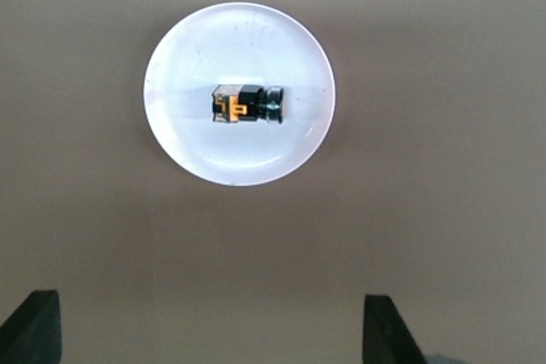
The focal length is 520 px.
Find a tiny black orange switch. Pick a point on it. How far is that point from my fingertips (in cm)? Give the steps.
Where the fingertips would meet: at (216, 307), depth ≈ 16.4 cm
Tiny black orange switch: at (248, 103), depth ≈ 48.1 cm
Ahead = object depth - fingertip depth = 48.1 - 16.4 = 31.7 cm
Right of the fingertips ≈ 0.8 cm
Down from the fingertips ≈ -7.4 cm
Straight-line distance = sqrt(ahead^2 + right^2 + down^2) = sqrt(31.7^2 + 0.8^2 + (-7.4)^2) = 32.6 cm
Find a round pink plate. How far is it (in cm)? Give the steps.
Position in the image: (173, 129)
Edges: (143, 94), (335, 94)
Apparent span = 335 - 143 = 192 px
Actual span ≈ 18.6 cm
Distance from the camera = focal length * actual span / apparent span = 520 * 18.6 / 192 = 50.4 cm
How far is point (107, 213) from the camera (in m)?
0.566
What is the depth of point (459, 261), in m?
0.575
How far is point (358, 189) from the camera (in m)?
0.550
